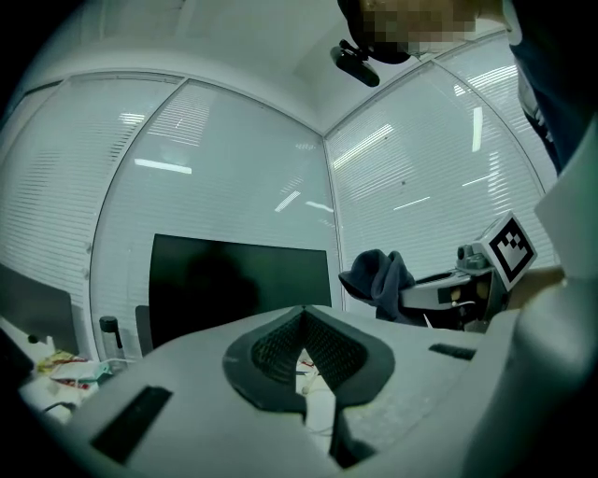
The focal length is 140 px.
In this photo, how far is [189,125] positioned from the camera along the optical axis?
20.69 inches

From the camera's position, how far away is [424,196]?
1.898 ft

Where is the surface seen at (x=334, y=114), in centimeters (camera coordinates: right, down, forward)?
(34.4, -124.3, 114.6)

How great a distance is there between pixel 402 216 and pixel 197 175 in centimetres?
105.6

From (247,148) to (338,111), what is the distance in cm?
107.6

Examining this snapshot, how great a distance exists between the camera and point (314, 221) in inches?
35.88

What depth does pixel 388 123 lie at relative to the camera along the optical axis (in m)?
0.732

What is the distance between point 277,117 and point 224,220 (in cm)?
98.3

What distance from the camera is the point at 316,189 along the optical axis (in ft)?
3.267

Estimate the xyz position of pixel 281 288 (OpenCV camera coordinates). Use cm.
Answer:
(-6.3, 18.1, 46.3)

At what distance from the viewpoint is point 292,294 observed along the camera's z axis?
1.583ft

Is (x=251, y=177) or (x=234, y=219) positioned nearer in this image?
(x=234, y=219)

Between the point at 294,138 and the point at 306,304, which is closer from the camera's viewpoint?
the point at 306,304

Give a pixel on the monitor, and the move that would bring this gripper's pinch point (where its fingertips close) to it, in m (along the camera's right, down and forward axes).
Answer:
(238, 288), offset (-0.187, 0.101, 0.267)

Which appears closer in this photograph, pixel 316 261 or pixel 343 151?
pixel 316 261

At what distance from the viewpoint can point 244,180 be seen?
0.677 m

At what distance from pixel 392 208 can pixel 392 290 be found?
75.2 centimetres

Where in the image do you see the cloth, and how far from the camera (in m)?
(378, 279), 0.159 m

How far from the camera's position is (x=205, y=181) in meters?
0.554
